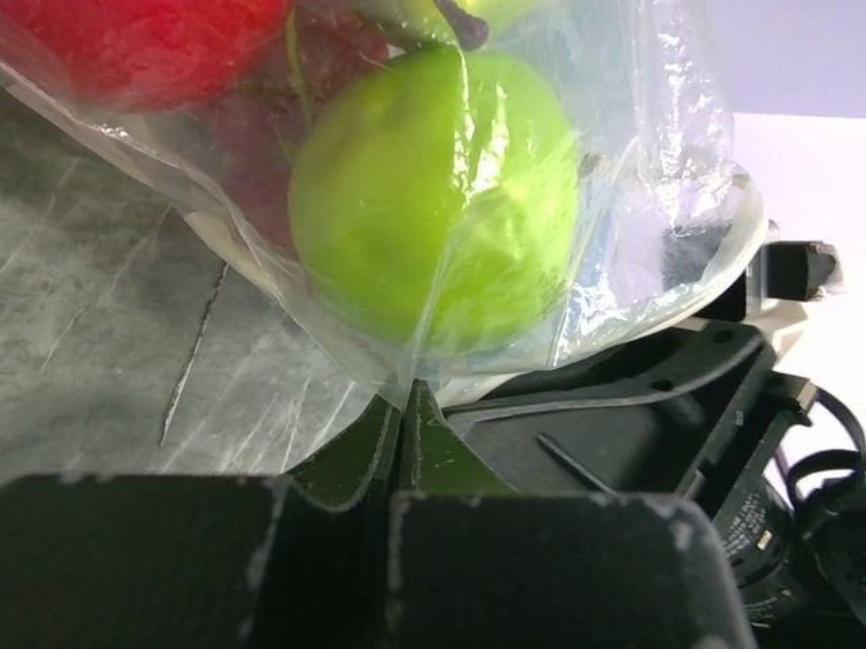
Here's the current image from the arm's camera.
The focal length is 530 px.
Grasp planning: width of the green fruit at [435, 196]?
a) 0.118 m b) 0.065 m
b
